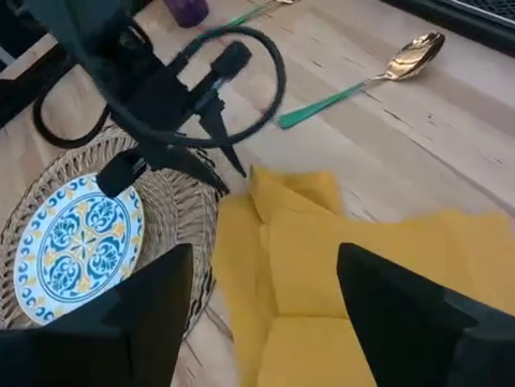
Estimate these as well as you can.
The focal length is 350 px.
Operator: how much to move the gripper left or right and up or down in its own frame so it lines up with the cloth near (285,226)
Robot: It's 4.8 cm right and 10.5 cm down in the gripper's frame.
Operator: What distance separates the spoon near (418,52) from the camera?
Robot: Its depth is about 38.5 cm.
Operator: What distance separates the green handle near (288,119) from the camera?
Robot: Its depth is about 44.0 cm.
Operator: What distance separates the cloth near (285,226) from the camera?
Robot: Its depth is about 37.3 cm.
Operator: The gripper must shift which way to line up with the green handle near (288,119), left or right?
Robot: Right, that's it.
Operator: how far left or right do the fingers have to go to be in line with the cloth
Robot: For the cloth: 4.8 cm right.
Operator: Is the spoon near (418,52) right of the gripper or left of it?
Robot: The spoon near (418,52)? right.
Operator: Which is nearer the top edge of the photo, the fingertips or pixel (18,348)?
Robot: The fingertips are closer to the top edge than pixel (18,348).
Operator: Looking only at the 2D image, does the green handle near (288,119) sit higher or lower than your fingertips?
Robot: The green handle near (288,119) is higher in the 2D image.
